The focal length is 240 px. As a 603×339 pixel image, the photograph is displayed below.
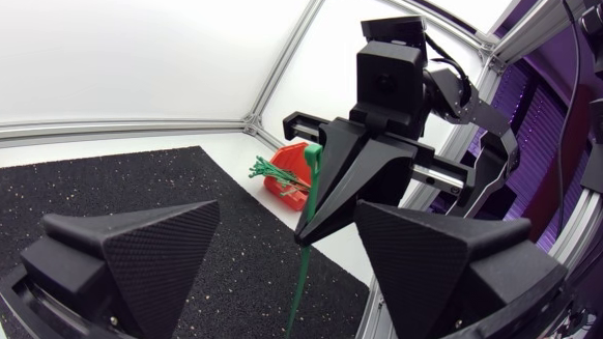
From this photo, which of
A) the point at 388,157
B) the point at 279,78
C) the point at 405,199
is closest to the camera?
the point at 388,157

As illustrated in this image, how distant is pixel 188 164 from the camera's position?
0.527 meters

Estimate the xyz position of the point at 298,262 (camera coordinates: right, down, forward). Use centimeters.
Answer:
(-0.3, 19.2, 45.7)

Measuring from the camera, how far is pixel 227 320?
271mm

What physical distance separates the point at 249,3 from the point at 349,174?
0.685 m

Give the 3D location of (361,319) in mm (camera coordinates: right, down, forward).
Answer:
(120, 298, 385)

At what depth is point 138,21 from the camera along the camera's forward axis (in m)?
0.346

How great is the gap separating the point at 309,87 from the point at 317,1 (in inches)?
14.41

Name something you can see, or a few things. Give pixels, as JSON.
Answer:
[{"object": "thin green cable tie", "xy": [314, 168]}]

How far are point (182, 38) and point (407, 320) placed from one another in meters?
0.664

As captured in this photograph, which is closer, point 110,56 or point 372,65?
point 372,65

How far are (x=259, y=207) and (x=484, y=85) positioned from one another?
0.809 metres

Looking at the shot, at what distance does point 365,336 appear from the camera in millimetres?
334

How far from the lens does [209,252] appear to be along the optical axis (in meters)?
0.360

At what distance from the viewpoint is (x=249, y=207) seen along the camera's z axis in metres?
0.528

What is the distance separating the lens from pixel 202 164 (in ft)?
1.854

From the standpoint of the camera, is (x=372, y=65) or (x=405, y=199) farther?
(x=405, y=199)

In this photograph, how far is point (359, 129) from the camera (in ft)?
0.545
